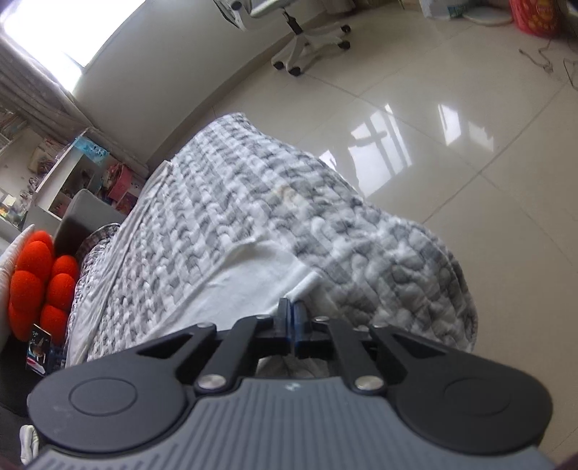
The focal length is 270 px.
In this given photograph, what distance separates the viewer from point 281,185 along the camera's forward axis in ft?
0.815

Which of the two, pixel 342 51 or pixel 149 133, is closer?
pixel 342 51

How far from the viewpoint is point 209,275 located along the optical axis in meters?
0.227

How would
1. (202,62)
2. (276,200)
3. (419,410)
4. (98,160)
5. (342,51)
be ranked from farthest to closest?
(202,62) → (98,160) → (342,51) → (276,200) → (419,410)

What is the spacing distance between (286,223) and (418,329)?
126 millimetres

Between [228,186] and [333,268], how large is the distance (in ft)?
0.550

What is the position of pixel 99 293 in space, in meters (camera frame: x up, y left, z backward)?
(-0.102, 0.367, -0.414)

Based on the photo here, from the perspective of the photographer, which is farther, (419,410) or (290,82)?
(290,82)

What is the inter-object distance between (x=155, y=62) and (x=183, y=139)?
2.292ft

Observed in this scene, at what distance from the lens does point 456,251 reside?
475mm

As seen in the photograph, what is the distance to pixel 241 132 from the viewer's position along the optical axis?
0.388 m

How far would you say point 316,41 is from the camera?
4.049 feet

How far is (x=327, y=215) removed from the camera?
211 mm

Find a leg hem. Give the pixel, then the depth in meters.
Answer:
[267, 274], 0.192 meters

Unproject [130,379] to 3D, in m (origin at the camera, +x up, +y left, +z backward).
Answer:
(-0.034, 0.039, -0.051)

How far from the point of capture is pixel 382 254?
0.578ft

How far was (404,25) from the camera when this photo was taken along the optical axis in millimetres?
1006

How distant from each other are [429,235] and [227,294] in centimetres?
16.2
